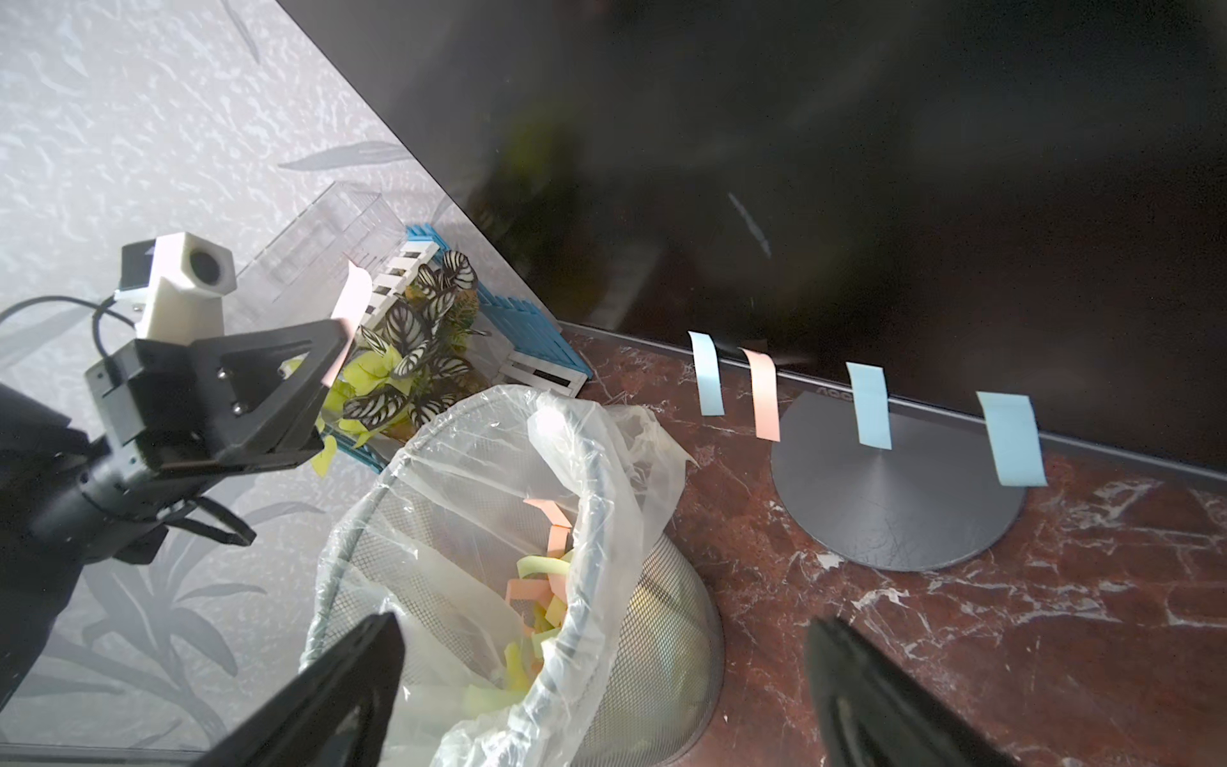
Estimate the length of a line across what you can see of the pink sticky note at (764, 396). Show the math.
Physical size ~ 6.4 cm
Opposite edges: (757, 352), (772, 440)
Size in pixels = sqrt((772 - 757)**2 + (440 - 352)**2) = 89 px
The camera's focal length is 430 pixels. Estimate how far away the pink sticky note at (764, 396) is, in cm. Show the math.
Depth = focal length * physical size / size in pixels = 430 * 6.4 / 89 = 30.9 cm
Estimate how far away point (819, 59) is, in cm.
13.9
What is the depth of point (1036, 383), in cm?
19.3
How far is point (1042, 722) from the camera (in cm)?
28.3
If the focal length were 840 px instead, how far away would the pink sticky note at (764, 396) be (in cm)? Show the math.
Depth = focal length * physical size / size in pixels = 840 * 6.4 / 89 = 60.4 cm
